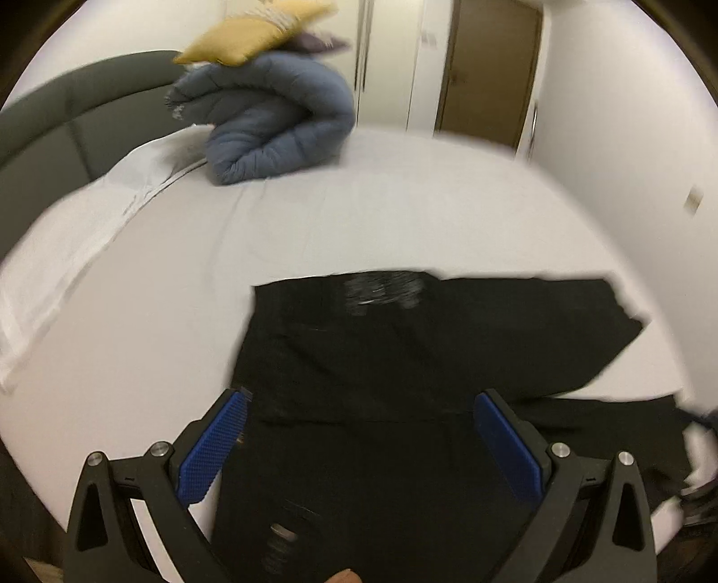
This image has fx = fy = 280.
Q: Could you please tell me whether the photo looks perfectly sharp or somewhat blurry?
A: Somewhat blurry
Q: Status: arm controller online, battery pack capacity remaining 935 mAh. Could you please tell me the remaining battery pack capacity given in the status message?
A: 935 mAh
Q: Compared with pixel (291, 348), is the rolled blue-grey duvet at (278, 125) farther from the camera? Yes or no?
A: Yes.
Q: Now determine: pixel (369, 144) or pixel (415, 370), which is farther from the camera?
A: pixel (369, 144)
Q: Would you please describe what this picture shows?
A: A gripper with blue pads is held over a bed with a dark garment spread on a pale sheet, with folded bedding and a brown door farther back.
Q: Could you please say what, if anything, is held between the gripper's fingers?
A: Nothing, the gripper is open
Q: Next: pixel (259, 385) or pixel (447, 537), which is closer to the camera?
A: pixel (447, 537)
